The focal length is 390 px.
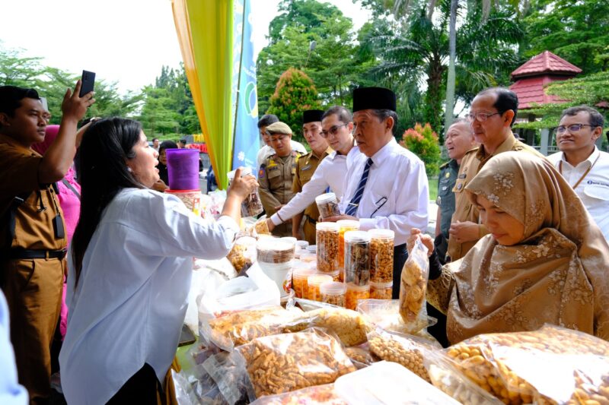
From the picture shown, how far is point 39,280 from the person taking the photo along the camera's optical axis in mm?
2443

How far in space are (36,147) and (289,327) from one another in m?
3.12

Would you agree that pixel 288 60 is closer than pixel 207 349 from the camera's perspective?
No

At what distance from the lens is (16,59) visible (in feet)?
73.9

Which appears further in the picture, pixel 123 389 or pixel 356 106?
pixel 356 106

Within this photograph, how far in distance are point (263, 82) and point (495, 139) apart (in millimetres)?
20270

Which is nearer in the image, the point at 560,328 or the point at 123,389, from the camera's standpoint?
the point at 560,328

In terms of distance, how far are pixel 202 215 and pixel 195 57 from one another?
1.33 metres

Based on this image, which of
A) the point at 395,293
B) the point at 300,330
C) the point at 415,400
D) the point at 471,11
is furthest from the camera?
the point at 471,11

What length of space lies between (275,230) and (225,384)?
365 cm

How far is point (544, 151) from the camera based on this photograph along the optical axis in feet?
42.4

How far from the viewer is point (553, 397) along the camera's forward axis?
81cm

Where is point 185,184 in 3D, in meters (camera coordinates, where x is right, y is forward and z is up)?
(-0.59, 1.95, 0.09)

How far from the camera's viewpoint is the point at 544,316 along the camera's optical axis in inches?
53.6

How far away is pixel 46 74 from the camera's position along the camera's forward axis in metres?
24.3

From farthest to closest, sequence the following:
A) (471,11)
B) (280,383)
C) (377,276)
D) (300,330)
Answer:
(471,11), (377,276), (300,330), (280,383)

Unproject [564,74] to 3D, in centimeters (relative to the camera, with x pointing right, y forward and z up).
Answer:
(943, 1418, 467)

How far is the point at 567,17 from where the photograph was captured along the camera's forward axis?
594 inches

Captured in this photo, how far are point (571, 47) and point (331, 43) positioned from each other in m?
11.1

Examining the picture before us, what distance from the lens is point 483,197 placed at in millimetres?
1493

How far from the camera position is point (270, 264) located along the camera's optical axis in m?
1.78

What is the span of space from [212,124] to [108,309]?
176 cm

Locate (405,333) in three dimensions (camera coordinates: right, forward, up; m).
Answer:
(0.35, 1.35, -0.45)
